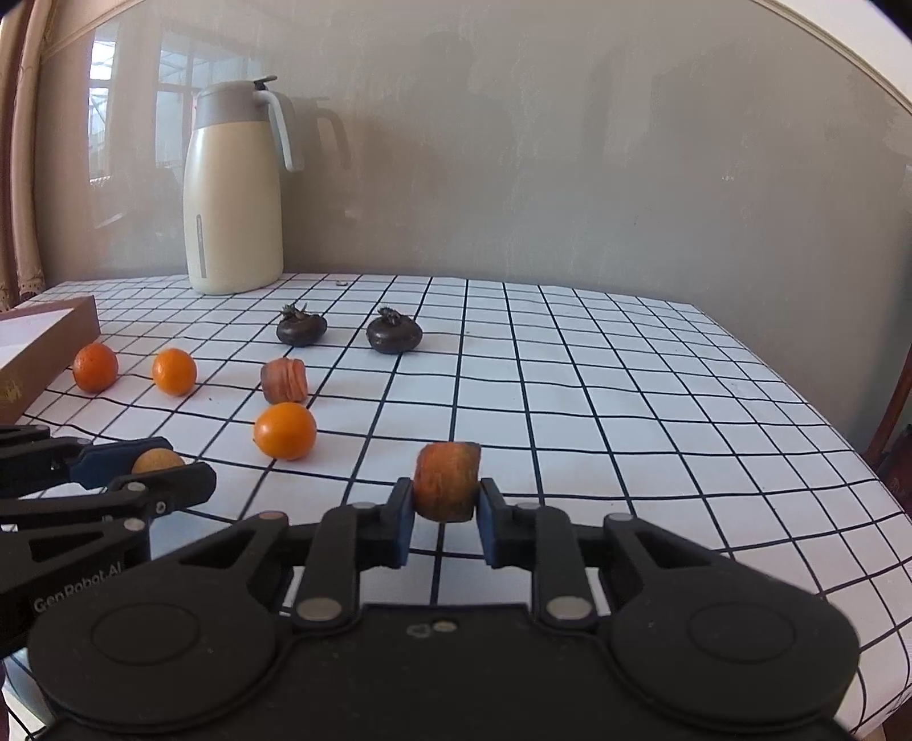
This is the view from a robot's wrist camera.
If the dark wrinkled fruit seen at x=394, y=333 and the cream thermos jug seen at x=232, y=196 are sorted by x with reverse=False, which ends up last, the cream thermos jug seen at x=232, y=196 or the dark wrinkled fruit seen at x=394, y=333?
the dark wrinkled fruit
Is `depth(the small orange fruit seen at x=286, y=428) - depth(the dark wrinkled fruit seen at x=394, y=333)` positive or negative?
negative
If the camera were pointing due south, would the cream thermos jug seen at x=232, y=196 be west or east of the dark wrinkled fruit seen at x=394, y=333?
east
If a radar at the camera scanned the scene, which of the small orange fruit seen at x=286, y=428 or the dark wrinkled fruit seen at x=394, y=333 would give the shorter echo delay?
the small orange fruit
